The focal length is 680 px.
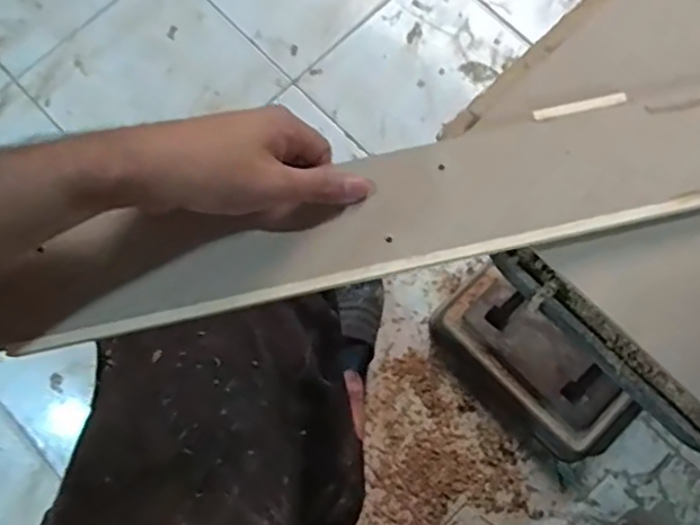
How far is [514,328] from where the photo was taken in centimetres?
86.0

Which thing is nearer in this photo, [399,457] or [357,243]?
[357,243]

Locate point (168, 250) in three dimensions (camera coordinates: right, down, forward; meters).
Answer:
(-0.103, -0.007, 0.397)

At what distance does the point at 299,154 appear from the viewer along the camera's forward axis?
1.308 ft

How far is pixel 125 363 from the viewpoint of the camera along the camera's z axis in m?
0.519

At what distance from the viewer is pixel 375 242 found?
39.3 centimetres

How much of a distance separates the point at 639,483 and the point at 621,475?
0.025 meters

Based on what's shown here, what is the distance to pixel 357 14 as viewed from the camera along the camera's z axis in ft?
3.477

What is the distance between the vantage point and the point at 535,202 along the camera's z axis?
39.2 cm

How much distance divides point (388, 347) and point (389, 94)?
38.7 cm

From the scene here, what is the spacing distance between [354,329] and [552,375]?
0.257 m

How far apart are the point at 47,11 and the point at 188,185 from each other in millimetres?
941

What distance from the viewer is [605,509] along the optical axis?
849mm

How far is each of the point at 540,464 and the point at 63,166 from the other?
0.729m

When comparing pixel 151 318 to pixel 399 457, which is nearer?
pixel 151 318

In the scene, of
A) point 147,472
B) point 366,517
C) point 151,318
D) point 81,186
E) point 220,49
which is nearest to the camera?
point 81,186

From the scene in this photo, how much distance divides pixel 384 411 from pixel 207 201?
1.980 ft

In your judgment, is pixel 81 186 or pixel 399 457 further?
pixel 399 457

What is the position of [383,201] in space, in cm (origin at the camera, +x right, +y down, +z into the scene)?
(2.0, -3.6, 39.7)

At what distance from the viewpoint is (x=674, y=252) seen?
0.397m

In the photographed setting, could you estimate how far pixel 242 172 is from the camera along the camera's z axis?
0.359 metres

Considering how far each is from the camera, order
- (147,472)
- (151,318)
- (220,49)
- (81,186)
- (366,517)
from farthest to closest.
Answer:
1. (220,49)
2. (366,517)
3. (147,472)
4. (151,318)
5. (81,186)

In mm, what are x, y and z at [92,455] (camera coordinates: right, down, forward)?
(-185, 140, 508)
